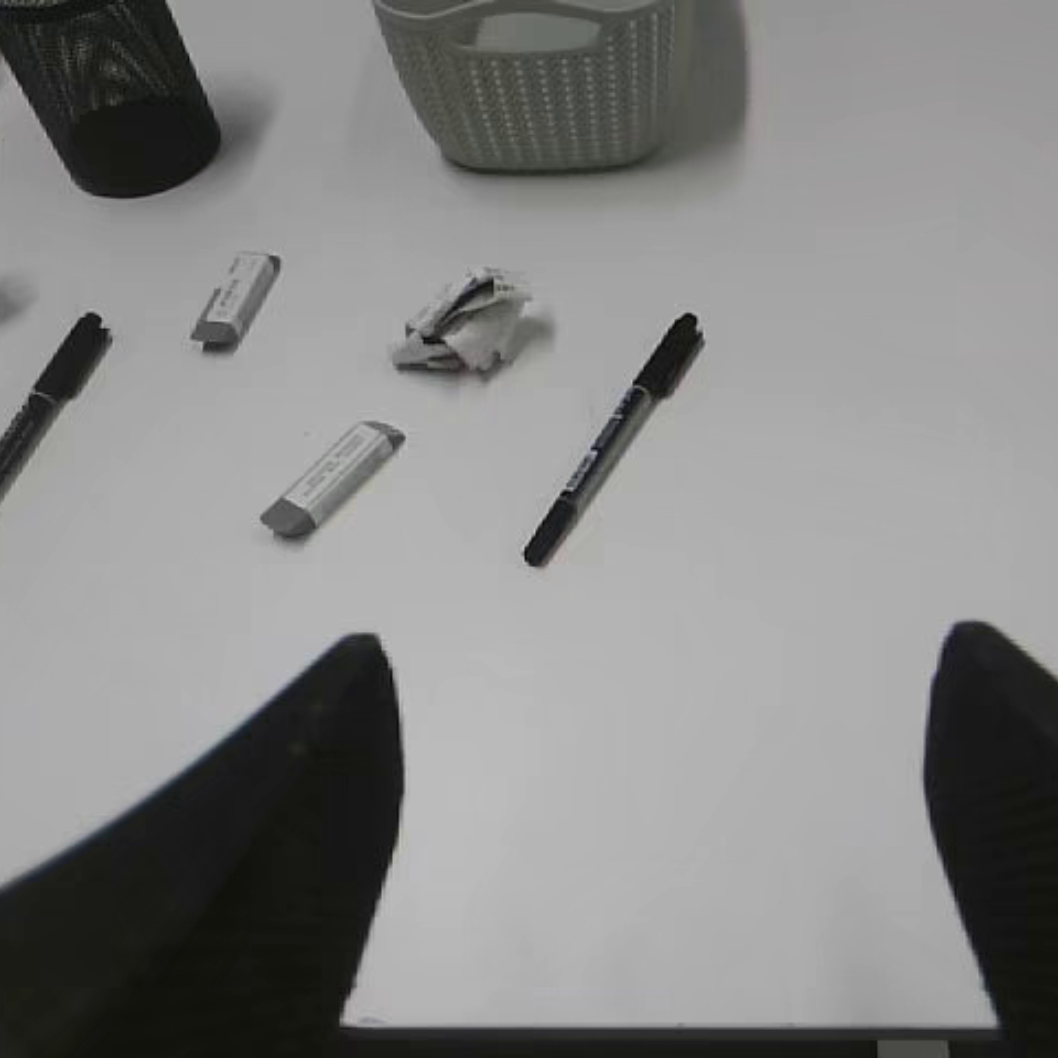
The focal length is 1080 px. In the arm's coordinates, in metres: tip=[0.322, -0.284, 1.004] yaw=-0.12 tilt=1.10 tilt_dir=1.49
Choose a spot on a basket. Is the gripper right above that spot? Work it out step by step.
Basket: at (525, 87)
Going straight down, the gripper lands: below the picture
Offset right in the picture ≈ -0.071 m
Offset up in the picture ≈ 0.399 m
Picture right, in the arm's axes = (cos(yaw), sin(yaw)) = (cos(-0.12), sin(-0.12)) = (0.993, -0.120)
Picture up, in the arm's axes = (-sin(yaw), cos(yaw)) = (0.120, 0.993)
Move = offset right × picture right + offset up × picture up = -0.071 × (0.993, -0.120) + 0.399 × (0.120, 0.993) = (-0.023, 0.405) m
Target = tip + move = (0.322, -0.284) + (-0.023, 0.405) = (0.299, 0.121) m
Length of the move = √((-0.023)² + 0.405²) = 0.406 m
Lined up (within 0.02 m)? 0.406 ≥ 0.02, so no
